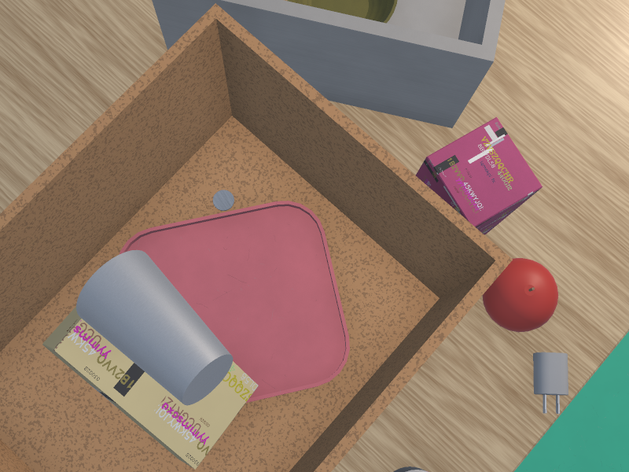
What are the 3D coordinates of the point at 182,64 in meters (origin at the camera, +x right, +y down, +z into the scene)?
(-0.104, -0.135, 0.644)

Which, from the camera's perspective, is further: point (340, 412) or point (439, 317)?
point (340, 412)

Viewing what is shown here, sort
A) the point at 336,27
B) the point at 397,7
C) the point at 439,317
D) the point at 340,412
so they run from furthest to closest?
the point at 397,7 → the point at 340,412 → the point at 336,27 → the point at 439,317

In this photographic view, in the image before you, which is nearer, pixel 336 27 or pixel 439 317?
pixel 439 317

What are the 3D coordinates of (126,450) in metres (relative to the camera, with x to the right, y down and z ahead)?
(-0.177, 0.202, 0.775)

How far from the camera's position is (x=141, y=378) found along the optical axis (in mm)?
697

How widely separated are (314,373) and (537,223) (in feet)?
0.90

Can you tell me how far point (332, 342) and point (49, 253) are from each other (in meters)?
0.28

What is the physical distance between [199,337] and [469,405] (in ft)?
1.04

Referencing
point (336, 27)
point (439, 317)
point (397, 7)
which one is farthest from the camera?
point (397, 7)

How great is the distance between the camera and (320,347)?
79.9 cm

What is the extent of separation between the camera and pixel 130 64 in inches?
33.70

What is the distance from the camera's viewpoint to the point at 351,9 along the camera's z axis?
867mm

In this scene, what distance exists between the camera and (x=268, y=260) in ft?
2.67

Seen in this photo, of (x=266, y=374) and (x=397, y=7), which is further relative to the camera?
(x=397, y=7)

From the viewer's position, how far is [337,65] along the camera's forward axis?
0.77 metres

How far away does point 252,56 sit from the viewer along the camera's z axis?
64.1 cm

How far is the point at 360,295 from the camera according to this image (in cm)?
81.4

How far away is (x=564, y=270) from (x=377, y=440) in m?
0.26

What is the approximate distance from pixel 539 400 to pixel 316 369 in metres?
0.22

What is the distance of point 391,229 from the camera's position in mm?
744

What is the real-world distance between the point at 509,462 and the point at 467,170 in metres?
0.31

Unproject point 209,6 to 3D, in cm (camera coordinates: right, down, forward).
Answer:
(-9.1, -19.8, 70.8)
